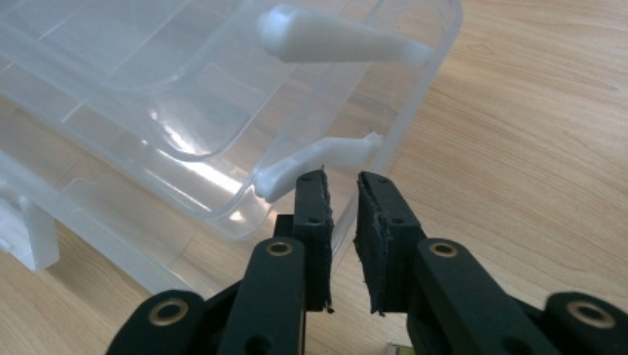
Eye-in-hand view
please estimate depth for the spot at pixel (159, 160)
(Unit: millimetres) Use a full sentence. The spot at pixel (159, 160) has a depth from the camera of 241mm.
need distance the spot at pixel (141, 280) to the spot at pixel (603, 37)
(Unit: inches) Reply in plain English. Straight-line distance, the spot at pixel (141, 280) to the spot at pixel (603, 37): 15.9in.
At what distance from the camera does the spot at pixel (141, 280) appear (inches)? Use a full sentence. The camera is separated from the spot at pixel (141, 280) by 8.0in.
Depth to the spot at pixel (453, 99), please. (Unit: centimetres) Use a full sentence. The spot at pixel (453, 99) sits 25.3cm from the camera.
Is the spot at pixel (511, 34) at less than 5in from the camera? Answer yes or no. no
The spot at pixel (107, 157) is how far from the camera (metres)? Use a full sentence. From the lens, the spot at pixel (107, 157) is about 0.246m away.
